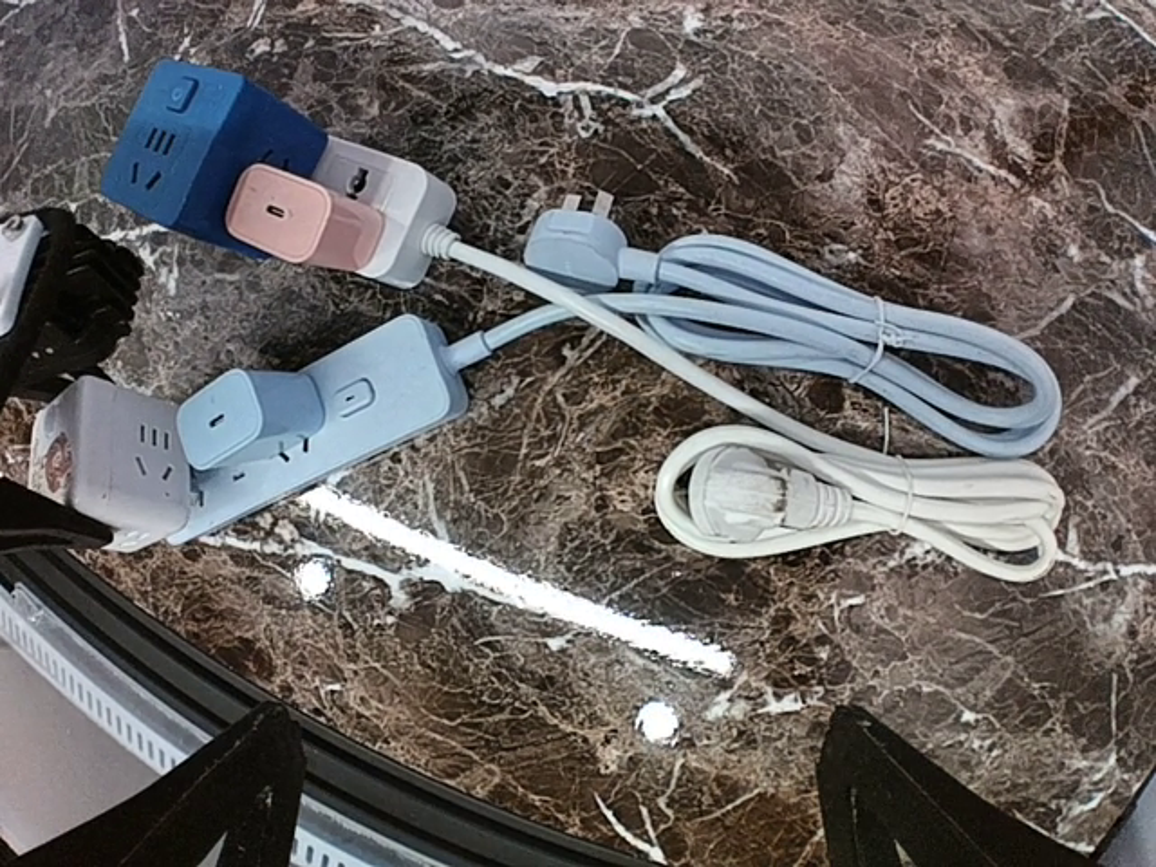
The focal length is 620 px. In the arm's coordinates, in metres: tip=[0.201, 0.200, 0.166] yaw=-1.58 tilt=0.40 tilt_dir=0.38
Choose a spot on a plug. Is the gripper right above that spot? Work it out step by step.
Plug: at (575, 244)
Going straight down, the gripper lands at: (627, 534)
Gap right in the image: about -0.016 m
Gap up in the image: about 0.110 m
Image right, in the arm's axes = (cos(yaw), sin(yaw)) = (cos(-1.58), sin(-1.58)) = (-0.009, -1.000)
Image up, in the arm's axes = (-sin(yaw), cos(yaw)) = (1.000, -0.009)
Move = gap right * image right + gap up * image up = -0.016 * (-0.009, -1.000) + 0.110 * (1.000, -0.009) = (0.110, 0.015) m
New position = tip + move = (0.201, 0.200) + (0.110, 0.015) = (0.311, 0.215) m
Distance to move = sqrt(0.110^2 + 0.015^2) = 0.111 m
Lined up (within 0.02 m)? 0.111 >= 0.02, so no
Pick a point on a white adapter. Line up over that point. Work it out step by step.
White adapter: at (111, 461)
Going straight down, the gripper lands at: (627, 534)
Gap right in the image: about -0.185 m
Gap up in the image: about 0.036 m
Image right, in the arm's axes = (cos(yaw), sin(yaw)) = (cos(-1.58), sin(-1.58)) = (-0.009, -1.000)
Image up, in the arm's axes = (-sin(yaw), cos(yaw)) = (1.000, -0.009)
Move = gap right * image right + gap up * image up = -0.185 * (-0.009, -1.000) + 0.036 * (1.000, -0.009) = (0.038, 0.185) m
New position = tip + move = (0.201, 0.200) + (0.038, 0.185) = (0.239, 0.385) m
Distance to move = sqrt(0.038^2 + 0.185^2) = 0.189 m
Lined up before moving (within 0.02 m)? 0.189 >= 0.02, so no
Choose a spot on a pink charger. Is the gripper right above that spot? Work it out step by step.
Pink charger: at (286, 215)
Going straight down, the gripper lands at: (627, 534)
Gap right in the image: about -0.107 m
Gap up in the image: about 0.119 m
Image right, in the arm's axes = (cos(yaw), sin(yaw)) = (cos(-1.58), sin(-1.58)) = (-0.009, -1.000)
Image up, in the arm's axes = (-sin(yaw), cos(yaw)) = (1.000, -0.009)
Move = gap right * image right + gap up * image up = -0.107 * (-0.009, -1.000) + 0.119 * (1.000, -0.009) = (0.120, 0.106) m
New position = tip + move = (0.201, 0.200) + (0.120, 0.106) = (0.321, 0.306) m
Distance to move = sqrt(0.120^2 + 0.106^2) = 0.160 m
Lined up (within 0.02 m)? 0.160 >= 0.02, so no
